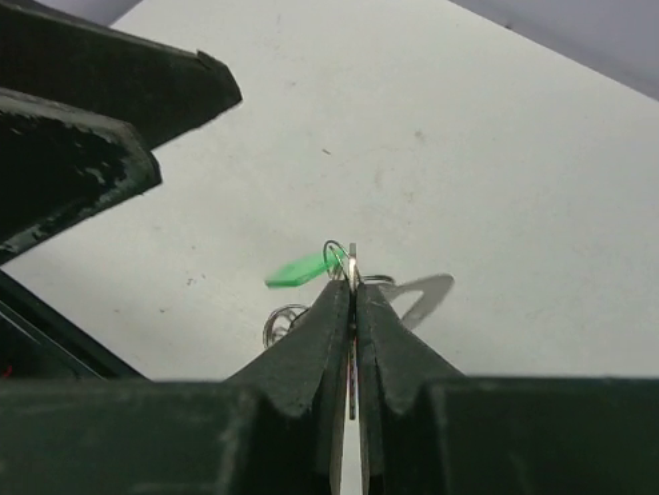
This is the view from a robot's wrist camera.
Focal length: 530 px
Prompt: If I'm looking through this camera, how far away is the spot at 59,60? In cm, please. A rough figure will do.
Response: 16 cm

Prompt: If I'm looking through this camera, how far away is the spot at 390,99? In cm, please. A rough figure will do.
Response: 73 cm

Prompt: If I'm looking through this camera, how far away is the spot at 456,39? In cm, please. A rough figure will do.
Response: 78 cm

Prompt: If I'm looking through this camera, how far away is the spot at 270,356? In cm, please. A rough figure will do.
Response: 9 cm

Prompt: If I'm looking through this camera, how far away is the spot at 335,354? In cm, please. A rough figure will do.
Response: 10 cm

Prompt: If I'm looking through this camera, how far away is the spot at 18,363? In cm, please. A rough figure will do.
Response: 57 cm

